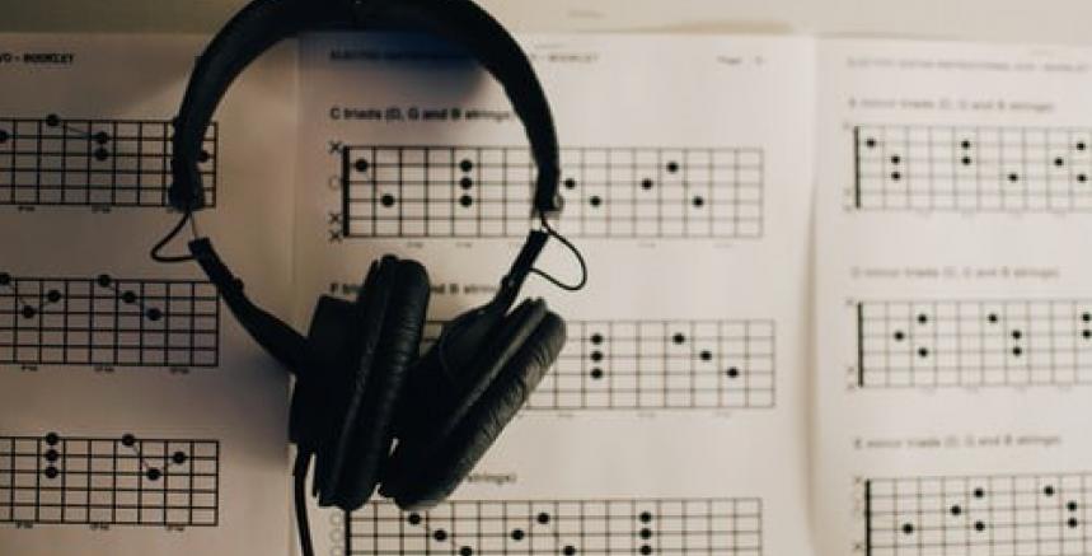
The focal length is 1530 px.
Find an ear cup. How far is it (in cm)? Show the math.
Pixel: (374, 381)
Endpoints: (341, 505), (407, 261)
Apparent size = √((407 − 341)² + (505 − 261)²) = 253 px
True size ≈ 9.5 cm
Distance from the camera = focal length × true size ÷ apparent size = 1530 × 9.5 ÷ 253 = 57.5 cm
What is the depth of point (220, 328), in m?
0.654
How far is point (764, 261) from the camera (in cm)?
66.6
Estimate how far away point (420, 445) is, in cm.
57.7
